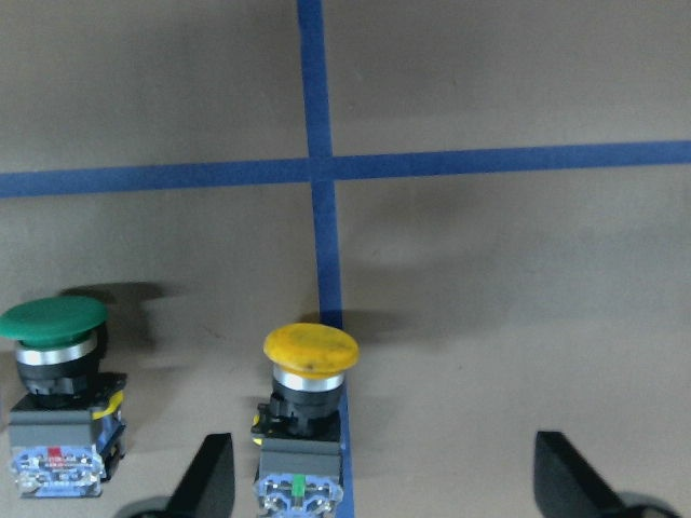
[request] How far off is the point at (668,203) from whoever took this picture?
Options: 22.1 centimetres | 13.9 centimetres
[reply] 22.1 centimetres
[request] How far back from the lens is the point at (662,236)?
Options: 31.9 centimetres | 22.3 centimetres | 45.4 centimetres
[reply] 22.3 centimetres
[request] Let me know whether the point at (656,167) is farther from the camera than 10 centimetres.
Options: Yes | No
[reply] Yes
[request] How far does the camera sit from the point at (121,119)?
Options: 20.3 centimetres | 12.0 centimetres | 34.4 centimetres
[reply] 20.3 centimetres
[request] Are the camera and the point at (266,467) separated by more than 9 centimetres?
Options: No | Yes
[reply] Yes
